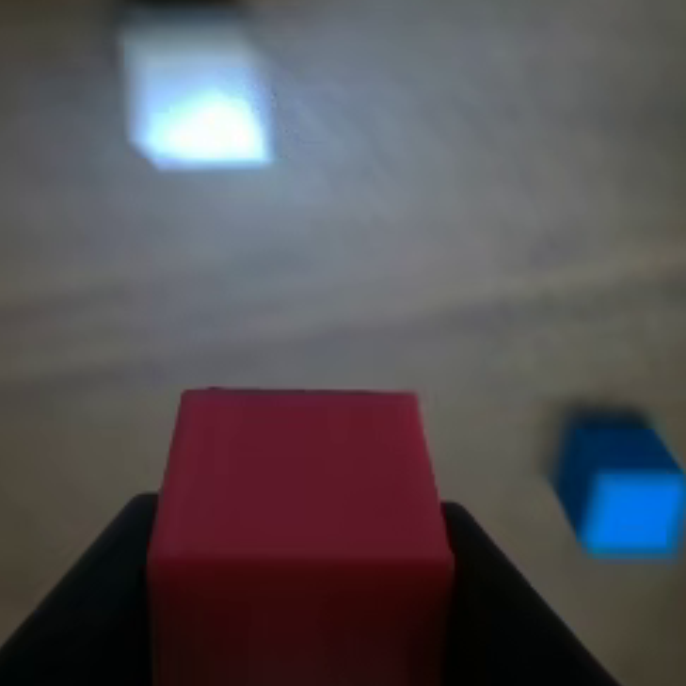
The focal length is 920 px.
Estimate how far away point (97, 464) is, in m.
0.26
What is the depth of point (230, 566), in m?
0.08
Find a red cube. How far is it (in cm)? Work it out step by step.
Position in the image: (300, 563)
Edge pixels: (151, 556), (450, 556)
Span in the image = 450 - 151 = 299 px
Real span ≈ 2.6 cm
Distance from the camera = focal length × real span / span in the image = 920 × 2.6 / 299 = 8.0 cm
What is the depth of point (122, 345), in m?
0.25
